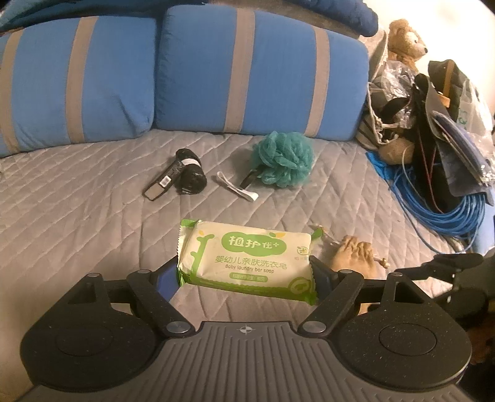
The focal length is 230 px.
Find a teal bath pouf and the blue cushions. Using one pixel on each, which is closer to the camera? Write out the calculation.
Teal bath pouf: pixel (283, 159), depth ≈ 41.3 cm
Blue cushions: pixel (259, 70), depth ≈ 47.4 cm
Comparison: 41.3 < 47.4
Closer to the camera: teal bath pouf
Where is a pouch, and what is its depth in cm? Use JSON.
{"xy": [352, 254], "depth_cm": 33.5}
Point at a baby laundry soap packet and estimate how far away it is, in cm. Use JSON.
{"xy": [248, 263], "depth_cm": 12.9}
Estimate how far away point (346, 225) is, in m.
0.408
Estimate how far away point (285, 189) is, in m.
0.459
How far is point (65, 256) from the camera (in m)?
0.260
